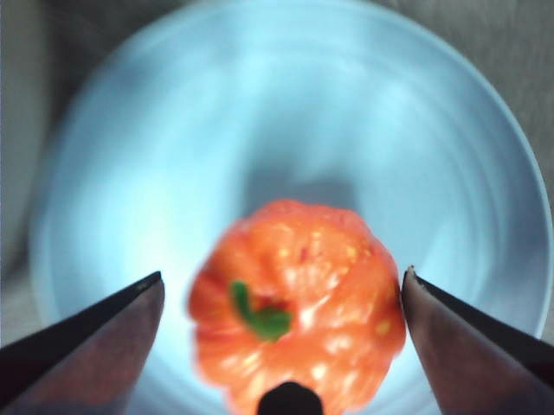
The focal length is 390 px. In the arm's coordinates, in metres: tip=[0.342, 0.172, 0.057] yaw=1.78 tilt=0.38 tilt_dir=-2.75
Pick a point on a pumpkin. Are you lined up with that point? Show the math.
Pumpkin: at (299, 311)
Spot straight below the gripper: (283, 281)
Error right in the image ≈ 0.006 m
Error up in the image ≈ -0.007 m
Image right, in the arm's axes = (cos(yaw), sin(yaw)) = (cos(1.78), sin(1.78)) = (-0.208, 0.978)
Image up, in the arm's axes = (-sin(yaw), cos(yaw)) = (-0.978, -0.208)
Move = error right × image right + error up × image up = 0.006 × (-0.208, 0.978) + (-0.007) × (-0.978, -0.208) = (0.006, 0.007) m
New position = tip + move = (0.342, 0.172) + (0.006, 0.007) = (0.348, 0.179) m
Distance to move = √(0.006² + 0.007²) = 0.009 m
Lined up (within 0.02 m)? 0.009 < 0.02, so yes
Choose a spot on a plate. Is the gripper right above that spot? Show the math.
Plate: at (286, 130)
Spot straight below the gripper: (283, 281)
Error right in the image ≈ -0.003 m
Error up in the image ≈ 0.060 m
Image right, in the arm's axes = (cos(yaw), sin(yaw)) = (cos(1.78), sin(1.78)) = (-0.208, 0.978)
Image up, in the arm's axes = (-sin(yaw), cos(yaw)) = (-0.978, -0.208)
Move = error right × image right + error up × image up = -0.003 × (-0.208, 0.978) + 0.060 × (-0.978, -0.208) = (-0.058, -0.015) m
New position = tip + move = (0.342, 0.172) + (-0.058, -0.015) = (0.284, 0.157) m
Distance to move = √((-0.058)² + (-0.015)²) = 0.060 m
Lined up (within 0.02 m)? 0.060 ≥ 0.02, so no
